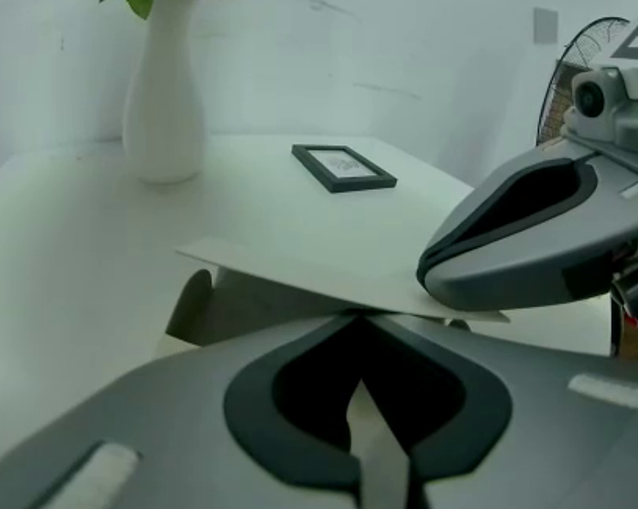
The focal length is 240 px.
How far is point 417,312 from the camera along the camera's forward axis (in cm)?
9.6

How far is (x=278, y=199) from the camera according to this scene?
257 millimetres

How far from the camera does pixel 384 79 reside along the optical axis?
0.479 metres

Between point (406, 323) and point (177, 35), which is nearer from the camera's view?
point (406, 323)

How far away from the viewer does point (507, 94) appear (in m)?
0.820

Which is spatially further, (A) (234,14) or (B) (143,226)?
(A) (234,14)

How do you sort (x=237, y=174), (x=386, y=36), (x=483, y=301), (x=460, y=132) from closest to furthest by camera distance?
1. (x=483, y=301)
2. (x=237, y=174)
3. (x=386, y=36)
4. (x=460, y=132)

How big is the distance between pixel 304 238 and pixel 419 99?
662 millimetres

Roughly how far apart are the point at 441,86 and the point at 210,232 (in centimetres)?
81.3

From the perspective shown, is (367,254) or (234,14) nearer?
(367,254)

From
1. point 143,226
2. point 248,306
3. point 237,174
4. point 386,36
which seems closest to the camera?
point 248,306

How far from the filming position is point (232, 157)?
32.5 cm

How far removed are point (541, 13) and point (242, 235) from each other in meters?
1.760

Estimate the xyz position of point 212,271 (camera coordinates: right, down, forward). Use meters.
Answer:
(-0.077, 0.014, 0.170)

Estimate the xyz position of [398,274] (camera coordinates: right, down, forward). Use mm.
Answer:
(66, 19, 194)

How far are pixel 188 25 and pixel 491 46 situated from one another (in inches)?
43.31

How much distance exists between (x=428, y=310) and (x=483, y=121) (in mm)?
1233

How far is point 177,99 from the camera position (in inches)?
7.66

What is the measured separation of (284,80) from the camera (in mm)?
386

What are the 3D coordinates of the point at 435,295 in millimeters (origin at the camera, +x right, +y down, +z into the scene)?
(49, 19, 95)

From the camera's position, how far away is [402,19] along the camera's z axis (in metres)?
0.379

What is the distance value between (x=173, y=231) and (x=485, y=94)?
120.2 centimetres

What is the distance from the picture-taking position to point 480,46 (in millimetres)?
536
